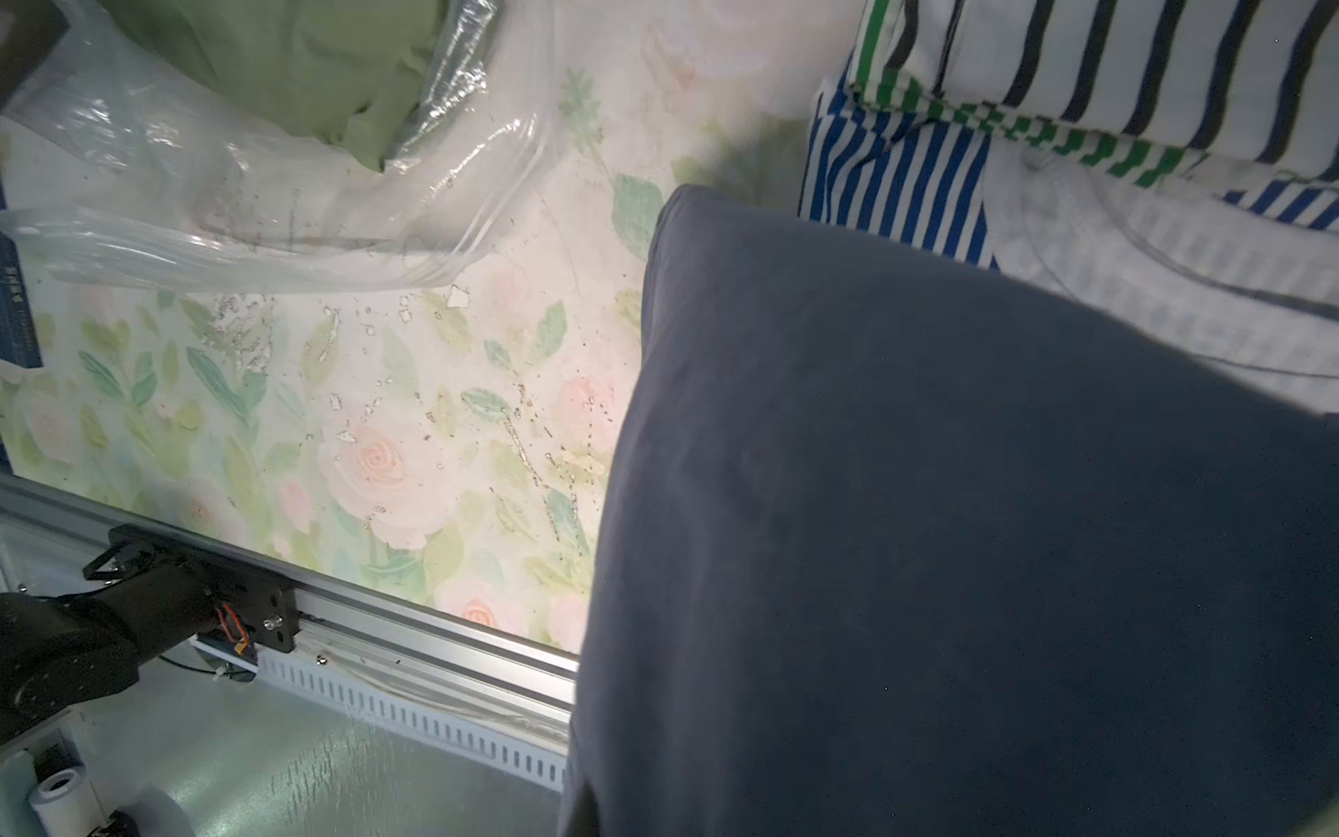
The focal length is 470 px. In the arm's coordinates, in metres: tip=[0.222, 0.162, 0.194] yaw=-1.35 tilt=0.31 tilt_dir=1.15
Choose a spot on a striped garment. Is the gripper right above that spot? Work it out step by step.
Striped garment: pixel (1137, 85)
Where the gripper would land: (757, 433)
Error right in the picture ≈ 0.114 m
Error up in the picture ≈ 0.131 m
Picture right, in the arm's axes = (cos(yaw), sin(yaw)) = (cos(-1.35), sin(-1.35)) = (0.219, -0.976)
Picture up, in the arm's axes = (-sin(yaw), cos(yaw)) = (0.976, 0.219)
Move = error right × picture right + error up × picture up = 0.114 × (0.219, -0.976) + 0.131 × (0.976, 0.219) = (0.153, -0.083) m
Goal = tip + move = (0.222, 0.162) + (0.153, -0.083) = (0.375, 0.079) m
Length of the move = √(0.153² + (-0.083)²) = 0.174 m
Lined up (within 0.02 m)? 0.174 ≥ 0.02, so no
